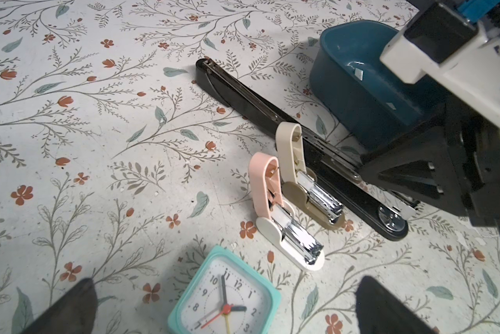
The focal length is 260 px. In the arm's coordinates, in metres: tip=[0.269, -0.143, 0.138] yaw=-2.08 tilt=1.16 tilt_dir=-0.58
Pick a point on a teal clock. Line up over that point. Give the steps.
Teal clock: pixel (226, 316)
Spot straight below the gripper: (199, 331)
Gap right in the picture ≈ 0.018 m
Gap up in the picture ≈ 0.008 m
Picture right, in the arm's axes = (cos(yaw), sin(yaw)) = (cos(-2.08), sin(-2.08)) = (-0.487, -0.873)
Picture up, in the arm's axes = (-sin(yaw), cos(yaw)) = (0.873, -0.487)
Move = gap right × picture right + gap up × picture up = 0.018 × (-0.487, -0.873) + 0.008 × (0.873, -0.487) = (-0.002, -0.020) m
New position = tip + move = (0.269, -0.143) + (-0.002, -0.020) = (0.267, -0.163) m
Length of the move = √((-0.002)² + (-0.020)²) = 0.02010 m
Lined up to begin with (within 0.02 m)? 0.02010 ≥ 0.02, so no
